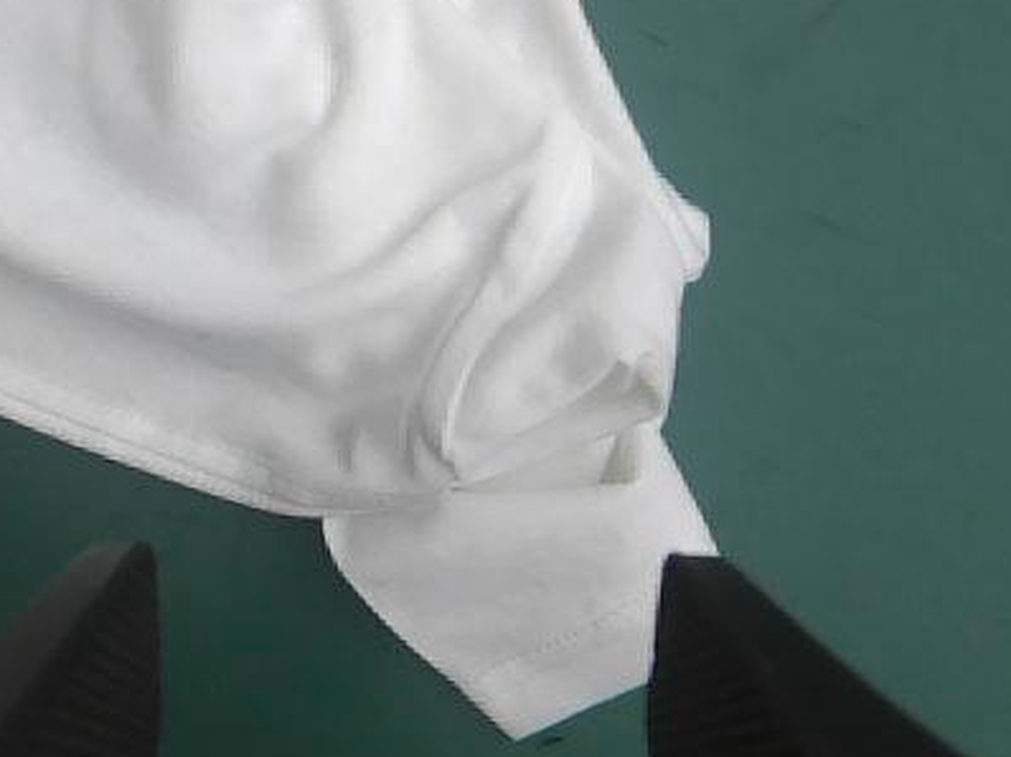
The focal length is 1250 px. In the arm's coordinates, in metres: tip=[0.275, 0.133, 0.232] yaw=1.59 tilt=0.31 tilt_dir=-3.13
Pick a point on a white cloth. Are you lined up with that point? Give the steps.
White cloth: pixel (158, 102)
Spot straight below the gripper: (393, 431)
Offset right in the picture ≈ -0.049 m
Offset up in the picture ≈ 0.066 m
Picture right, in the arm's axes = (cos(yaw), sin(yaw)) = (cos(1.59), sin(1.59)) = (-0.019, 1.000)
Picture up, in the arm's axes = (-sin(yaw), cos(yaw)) = (-1.000, -0.019)
Move = offset right × picture right + offset up × picture up = -0.049 × (-0.019, 1.000) + 0.066 × (-1.000, -0.019) = (-0.065, -0.050) m
Target = tip + move = (0.275, 0.133) + (-0.065, -0.050) = (0.210, 0.083) m
Length of the move = √((-0.065)² + (-0.050)²) = 0.082 m
Lined up (within 0.02 m)? 0.082 ≥ 0.02, so no
